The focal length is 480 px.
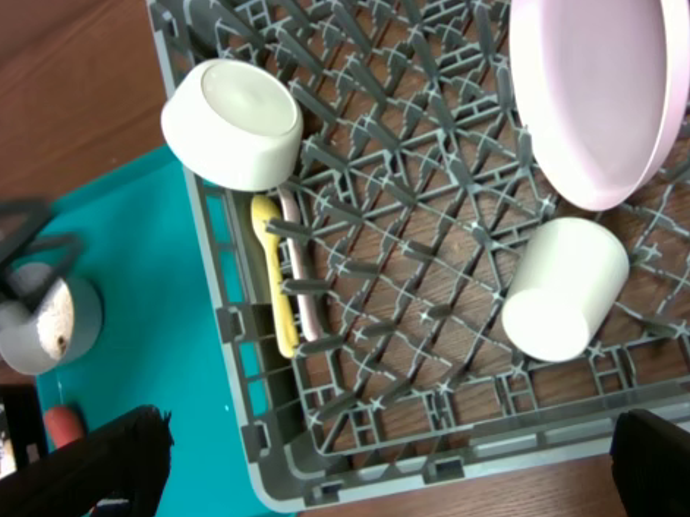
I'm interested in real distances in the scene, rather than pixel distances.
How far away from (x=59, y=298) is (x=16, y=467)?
0.194 metres

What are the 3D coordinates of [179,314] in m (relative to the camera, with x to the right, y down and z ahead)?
(-0.177, 0.060, 0.531)

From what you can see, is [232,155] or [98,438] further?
[232,155]

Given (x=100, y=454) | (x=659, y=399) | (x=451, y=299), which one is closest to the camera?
(x=100, y=454)

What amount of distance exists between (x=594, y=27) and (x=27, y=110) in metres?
0.671

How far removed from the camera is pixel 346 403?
1.361ft

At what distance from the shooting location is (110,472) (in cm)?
8.0

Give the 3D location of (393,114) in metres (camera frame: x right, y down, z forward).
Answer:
(0.047, -0.137, 0.450)

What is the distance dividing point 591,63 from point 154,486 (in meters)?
0.335

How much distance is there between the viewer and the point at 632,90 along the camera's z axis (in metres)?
0.267

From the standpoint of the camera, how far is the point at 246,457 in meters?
0.376

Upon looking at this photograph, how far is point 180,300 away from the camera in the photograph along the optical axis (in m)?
0.531

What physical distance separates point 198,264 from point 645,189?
1.426 feet

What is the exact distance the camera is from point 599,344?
0.356 metres

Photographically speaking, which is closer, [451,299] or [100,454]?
[100,454]

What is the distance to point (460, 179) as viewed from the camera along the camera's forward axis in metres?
0.402

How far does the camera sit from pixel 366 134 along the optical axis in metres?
0.446

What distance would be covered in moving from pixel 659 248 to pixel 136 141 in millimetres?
553

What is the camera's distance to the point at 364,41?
1.478ft

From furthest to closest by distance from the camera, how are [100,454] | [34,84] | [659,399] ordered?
1. [34,84]
2. [659,399]
3. [100,454]

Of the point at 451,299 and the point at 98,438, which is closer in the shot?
the point at 98,438

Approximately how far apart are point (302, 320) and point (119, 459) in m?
0.354

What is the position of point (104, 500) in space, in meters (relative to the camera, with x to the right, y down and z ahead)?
(-0.038, 0.039, 0.080)
